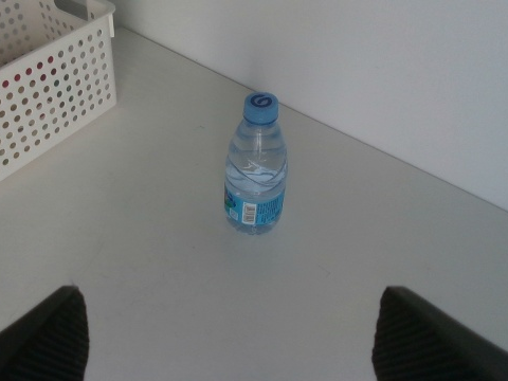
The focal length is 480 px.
To line the gripper up with the bottle, it needs to move 1.5 inches to the right.
The camera depth at the bottle is 18.0 inches.
